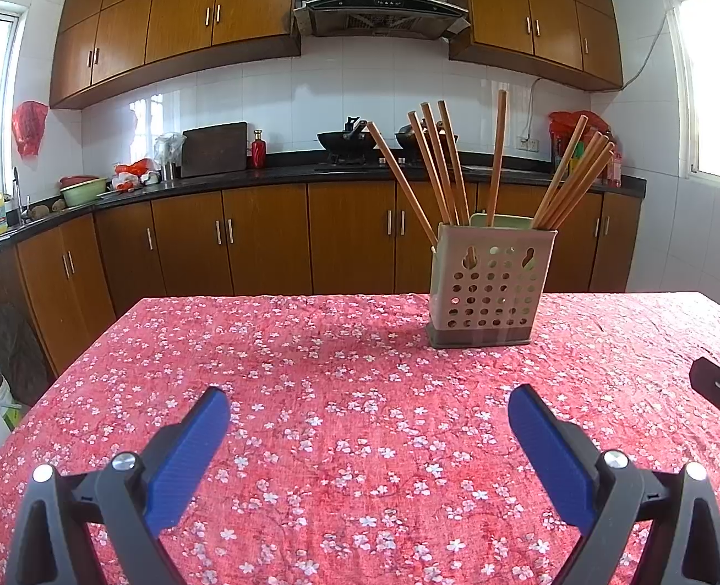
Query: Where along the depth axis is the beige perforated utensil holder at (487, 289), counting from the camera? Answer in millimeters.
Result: 348
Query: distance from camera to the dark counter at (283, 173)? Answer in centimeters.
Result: 141.9
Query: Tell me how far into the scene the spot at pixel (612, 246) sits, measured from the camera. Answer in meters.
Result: 1.555
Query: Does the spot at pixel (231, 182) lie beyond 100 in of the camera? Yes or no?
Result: no
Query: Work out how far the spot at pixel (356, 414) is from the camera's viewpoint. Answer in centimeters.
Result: 27.9
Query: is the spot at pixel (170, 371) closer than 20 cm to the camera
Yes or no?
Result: no
